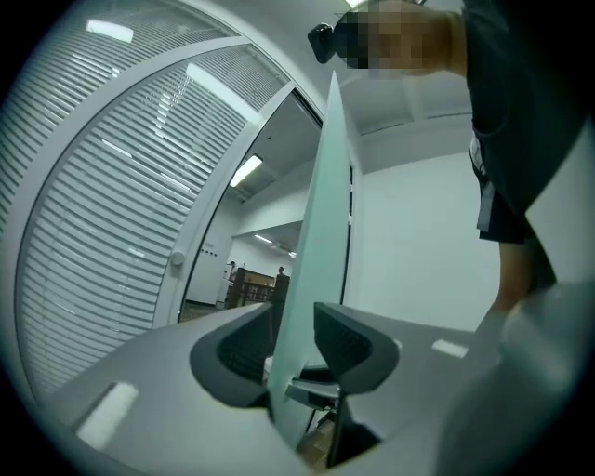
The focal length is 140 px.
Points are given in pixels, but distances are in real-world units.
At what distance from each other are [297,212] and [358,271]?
119.4 centimetres

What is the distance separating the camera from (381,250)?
0.90m

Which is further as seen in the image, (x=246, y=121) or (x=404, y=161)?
(x=404, y=161)

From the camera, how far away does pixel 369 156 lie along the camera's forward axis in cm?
134.9

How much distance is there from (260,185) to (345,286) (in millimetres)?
2811

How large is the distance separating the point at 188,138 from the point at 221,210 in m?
3.21

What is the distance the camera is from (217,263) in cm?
291.7

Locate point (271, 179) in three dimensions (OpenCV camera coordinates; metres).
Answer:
(-0.531, -1.178, 2.780)

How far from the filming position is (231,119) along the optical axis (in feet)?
1.10

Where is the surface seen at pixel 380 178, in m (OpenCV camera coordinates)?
(0.757, -0.517, 1.100)

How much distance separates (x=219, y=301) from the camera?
2870mm

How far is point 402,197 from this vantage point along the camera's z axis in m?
0.92

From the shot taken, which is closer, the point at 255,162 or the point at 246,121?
the point at 246,121

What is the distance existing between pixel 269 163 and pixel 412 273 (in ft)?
8.70

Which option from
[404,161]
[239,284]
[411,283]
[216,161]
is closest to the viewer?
[216,161]

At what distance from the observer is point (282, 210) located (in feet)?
6.99

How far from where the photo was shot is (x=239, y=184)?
3.00m

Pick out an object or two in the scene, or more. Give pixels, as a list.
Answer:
- glass [316,204]
